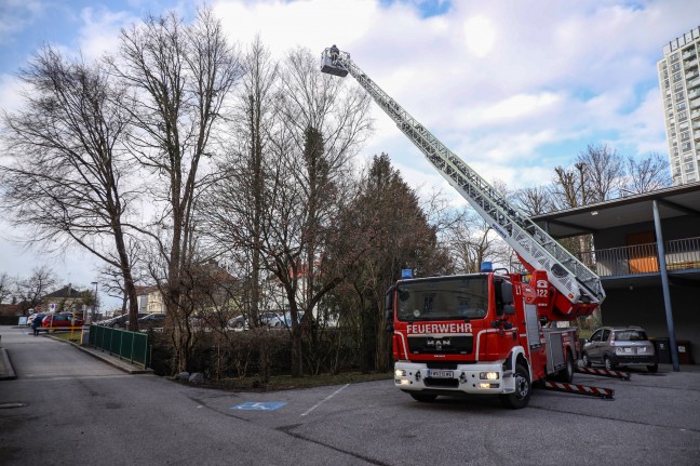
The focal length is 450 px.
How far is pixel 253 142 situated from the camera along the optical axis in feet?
55.5

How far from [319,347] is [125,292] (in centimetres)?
1477

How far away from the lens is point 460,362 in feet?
27.5

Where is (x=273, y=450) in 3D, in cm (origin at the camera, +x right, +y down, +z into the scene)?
(-104, 296, 608)

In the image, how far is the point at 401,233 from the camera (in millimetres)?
16938

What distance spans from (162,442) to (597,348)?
16426 millimetres

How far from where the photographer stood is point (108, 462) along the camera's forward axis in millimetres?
5719

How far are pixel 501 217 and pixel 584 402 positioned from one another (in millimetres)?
10125

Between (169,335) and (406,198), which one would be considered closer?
(169,335)

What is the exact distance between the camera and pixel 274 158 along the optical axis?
15.8m

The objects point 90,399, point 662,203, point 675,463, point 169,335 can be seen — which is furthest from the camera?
point 662,203

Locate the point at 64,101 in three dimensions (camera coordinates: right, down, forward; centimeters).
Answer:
(-1356, -625, 2116)

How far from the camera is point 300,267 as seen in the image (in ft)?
49.7

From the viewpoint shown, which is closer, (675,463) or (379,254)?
(675,463)

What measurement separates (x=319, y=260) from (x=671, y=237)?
56.6 feet

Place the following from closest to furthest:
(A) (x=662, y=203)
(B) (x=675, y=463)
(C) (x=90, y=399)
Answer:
1. (B) (x=675, y=463)
2. (C) (x=90, y=399)
3. (A) (x=662, y=203)

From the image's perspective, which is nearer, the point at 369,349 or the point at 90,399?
the point at 90,399

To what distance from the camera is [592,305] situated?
44.0 ft

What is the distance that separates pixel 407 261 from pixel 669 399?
9.44m

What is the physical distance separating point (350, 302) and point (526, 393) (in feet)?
29.7

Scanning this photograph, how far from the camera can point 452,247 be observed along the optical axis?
73.8ft

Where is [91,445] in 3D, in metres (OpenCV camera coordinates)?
(-3.77, 3.10, 6.49)

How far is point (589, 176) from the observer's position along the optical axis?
116 feet
